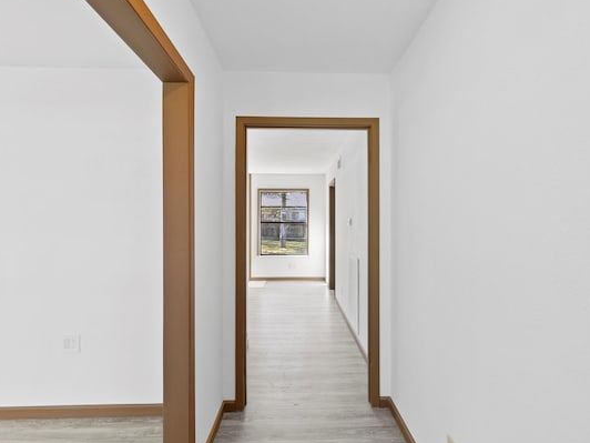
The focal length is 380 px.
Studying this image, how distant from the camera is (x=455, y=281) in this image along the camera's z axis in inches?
64.5

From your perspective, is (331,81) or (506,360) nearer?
(506,360)

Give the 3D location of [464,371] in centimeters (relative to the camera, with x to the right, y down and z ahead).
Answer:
(71, 63, 156)

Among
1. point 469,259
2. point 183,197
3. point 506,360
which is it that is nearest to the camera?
point 506,360

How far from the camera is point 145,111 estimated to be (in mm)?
2681

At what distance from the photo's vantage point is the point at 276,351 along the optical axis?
395 centimetres

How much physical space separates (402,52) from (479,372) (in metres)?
1.94

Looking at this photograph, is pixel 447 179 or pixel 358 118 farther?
pixel 358 118

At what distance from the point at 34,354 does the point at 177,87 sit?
2.17m

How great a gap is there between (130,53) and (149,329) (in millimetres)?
1829

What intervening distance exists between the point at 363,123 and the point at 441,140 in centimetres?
105

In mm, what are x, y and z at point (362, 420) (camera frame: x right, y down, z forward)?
(462, 1359, 2560)

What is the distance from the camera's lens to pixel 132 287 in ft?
8.82

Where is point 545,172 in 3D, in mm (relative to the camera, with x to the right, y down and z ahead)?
(701, -137, 1024)

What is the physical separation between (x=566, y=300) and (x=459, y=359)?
30.1 inches

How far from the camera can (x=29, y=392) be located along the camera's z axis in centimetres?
268

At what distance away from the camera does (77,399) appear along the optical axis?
106 inches

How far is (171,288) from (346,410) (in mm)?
1680

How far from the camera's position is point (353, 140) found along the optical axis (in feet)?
14.8

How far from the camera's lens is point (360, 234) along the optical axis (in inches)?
162

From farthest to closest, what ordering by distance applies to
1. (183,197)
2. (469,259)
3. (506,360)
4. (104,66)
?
(104,66), (183,197), (469,259), (506,360)

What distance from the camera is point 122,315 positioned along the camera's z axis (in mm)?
2686

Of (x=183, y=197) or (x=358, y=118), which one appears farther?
(x=358, y=118)
